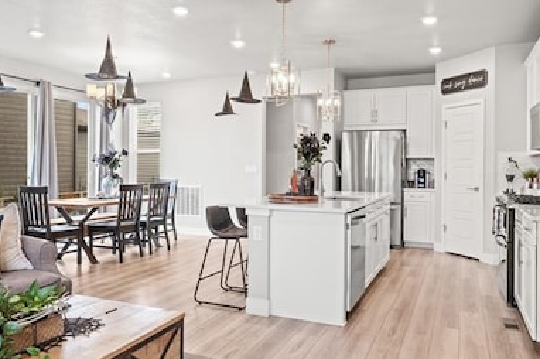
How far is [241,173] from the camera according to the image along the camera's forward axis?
770 centimetres

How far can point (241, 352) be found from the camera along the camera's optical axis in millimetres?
2932

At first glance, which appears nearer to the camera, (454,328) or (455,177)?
(454,328)

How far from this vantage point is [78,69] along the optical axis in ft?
23.7

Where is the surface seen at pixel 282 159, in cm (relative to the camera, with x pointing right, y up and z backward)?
(23, 40, -829)

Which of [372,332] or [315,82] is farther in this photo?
[315,82]

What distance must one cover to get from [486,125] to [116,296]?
4.90 meters

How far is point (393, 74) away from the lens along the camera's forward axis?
751 centimetres

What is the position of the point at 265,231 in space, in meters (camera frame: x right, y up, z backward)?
(-0.04, -0.43, -3.67)

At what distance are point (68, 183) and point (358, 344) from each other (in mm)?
6199

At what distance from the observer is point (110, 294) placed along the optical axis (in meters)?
4.14

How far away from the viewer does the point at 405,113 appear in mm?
6959

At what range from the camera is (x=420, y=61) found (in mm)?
6518

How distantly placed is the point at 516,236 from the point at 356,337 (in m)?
1.63

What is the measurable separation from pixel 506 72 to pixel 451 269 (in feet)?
8.47

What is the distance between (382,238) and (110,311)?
11.2 ft

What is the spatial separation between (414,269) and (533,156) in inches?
76.6

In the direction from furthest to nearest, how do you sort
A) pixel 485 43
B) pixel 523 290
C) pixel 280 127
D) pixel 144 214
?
pixel 280 127 > pixel 144 214 > pixel 485 43 > pixel 523 290

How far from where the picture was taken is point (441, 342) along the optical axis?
10.3ft

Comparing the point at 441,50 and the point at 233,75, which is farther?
the point at 233,75

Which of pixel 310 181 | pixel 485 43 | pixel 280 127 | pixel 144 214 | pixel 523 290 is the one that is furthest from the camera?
pixel 280 127

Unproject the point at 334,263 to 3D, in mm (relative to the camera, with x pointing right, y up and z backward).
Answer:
(506, -660, -3451)

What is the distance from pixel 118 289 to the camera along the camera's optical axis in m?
4.34
